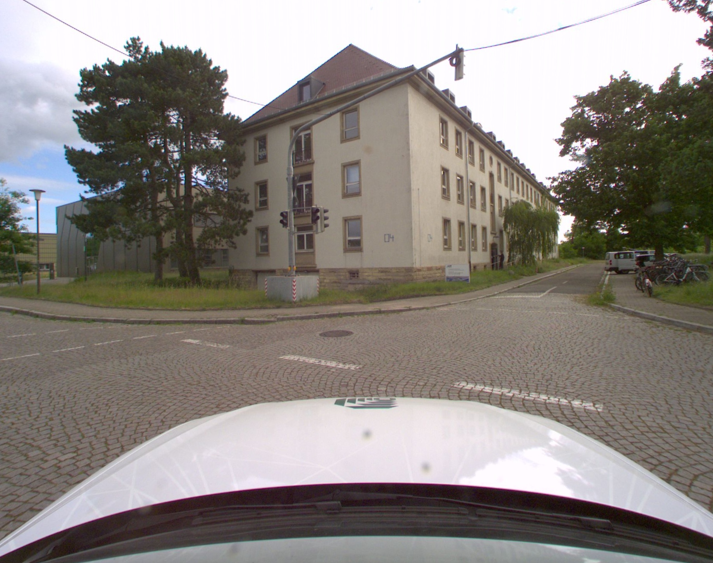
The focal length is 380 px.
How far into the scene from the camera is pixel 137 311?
13027 mm

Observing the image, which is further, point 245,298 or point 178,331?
point 245,298

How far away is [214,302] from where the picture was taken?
13.4 metres

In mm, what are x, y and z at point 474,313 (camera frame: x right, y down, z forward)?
(3325, 865, 10620)

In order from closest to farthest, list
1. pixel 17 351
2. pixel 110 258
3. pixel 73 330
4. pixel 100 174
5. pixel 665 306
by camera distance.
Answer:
pixel 17 351 → pixel 73 330 → pixel 665 306 → pixel 100 174 → pixel 110 258

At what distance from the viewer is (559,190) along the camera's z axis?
2371 centimetres

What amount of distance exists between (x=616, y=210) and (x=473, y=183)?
10.3m

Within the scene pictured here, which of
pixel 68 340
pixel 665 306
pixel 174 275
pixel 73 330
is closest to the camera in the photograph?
pixel 68 340

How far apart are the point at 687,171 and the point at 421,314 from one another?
7.09 meters

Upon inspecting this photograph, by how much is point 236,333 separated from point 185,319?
350cm

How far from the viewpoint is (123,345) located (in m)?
7.54

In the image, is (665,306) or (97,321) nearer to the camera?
(665,306)

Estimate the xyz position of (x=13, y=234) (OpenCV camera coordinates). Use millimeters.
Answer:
(-23586, -3236, 25905)

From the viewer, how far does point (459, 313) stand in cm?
1060

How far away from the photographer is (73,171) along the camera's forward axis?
886 inches

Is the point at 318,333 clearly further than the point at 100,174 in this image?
No

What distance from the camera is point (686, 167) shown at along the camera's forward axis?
8.45m

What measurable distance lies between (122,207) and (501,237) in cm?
3302

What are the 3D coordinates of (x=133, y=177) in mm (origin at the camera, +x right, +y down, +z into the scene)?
(-13230, -6133, 22054)

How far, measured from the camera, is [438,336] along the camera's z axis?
7425 mm

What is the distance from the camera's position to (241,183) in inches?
1161

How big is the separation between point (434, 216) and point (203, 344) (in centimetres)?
1890

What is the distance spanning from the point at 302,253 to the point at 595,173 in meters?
20.0
